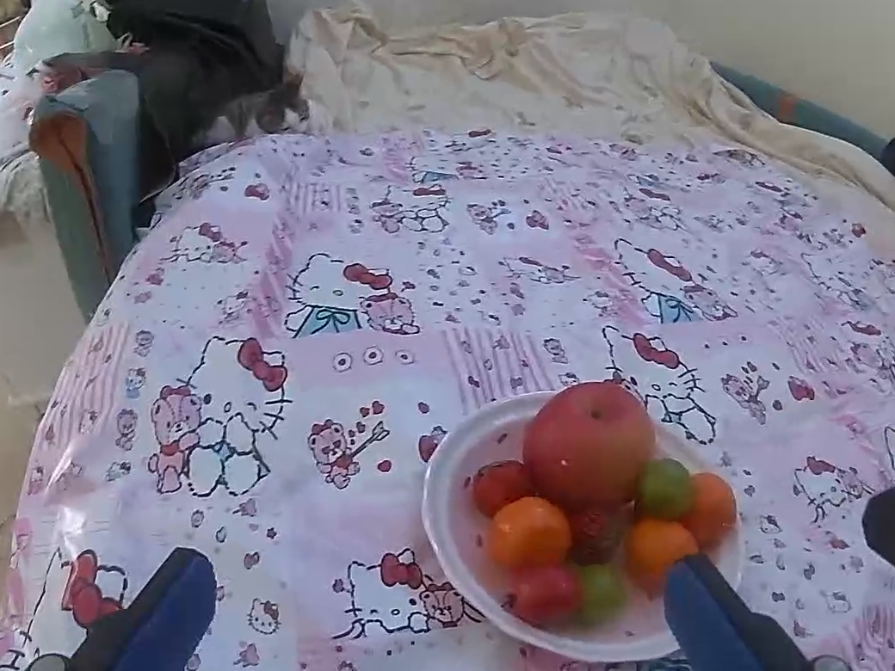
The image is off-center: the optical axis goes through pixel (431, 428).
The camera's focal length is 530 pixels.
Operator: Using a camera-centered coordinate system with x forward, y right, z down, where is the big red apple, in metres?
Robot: (0.285, 0.084, 0.020)
